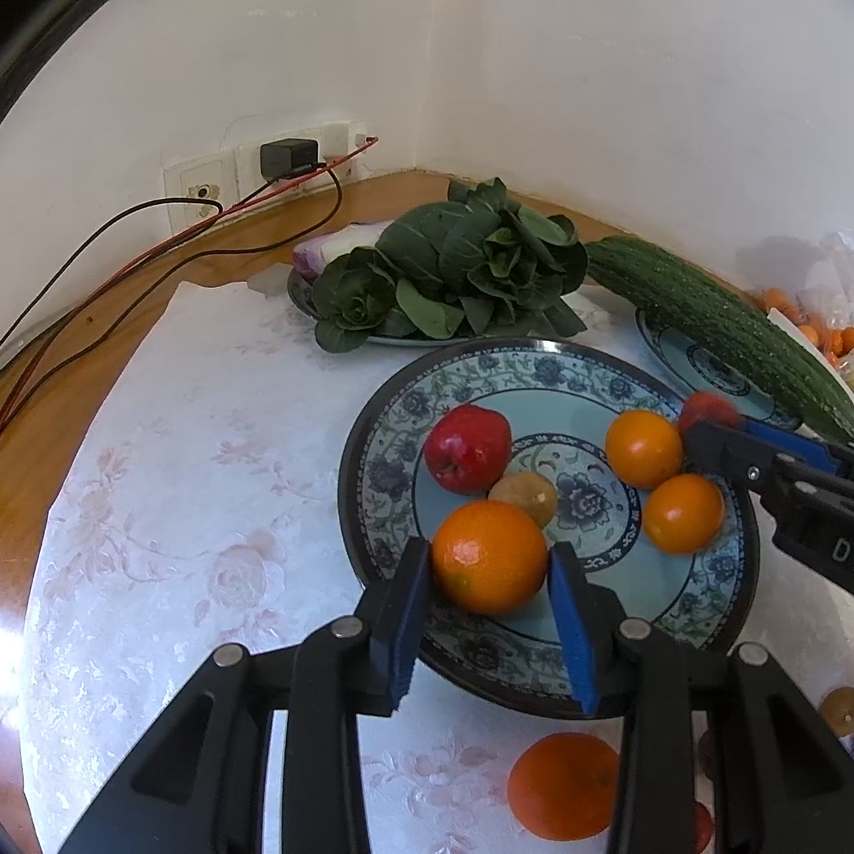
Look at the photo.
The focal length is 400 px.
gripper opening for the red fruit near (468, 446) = 2.9 cm
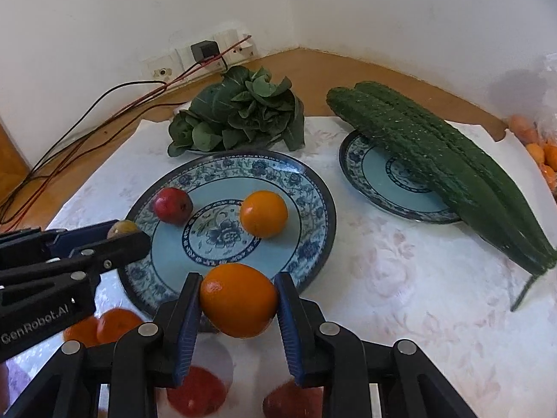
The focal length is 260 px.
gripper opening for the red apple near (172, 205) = 3.4 cm
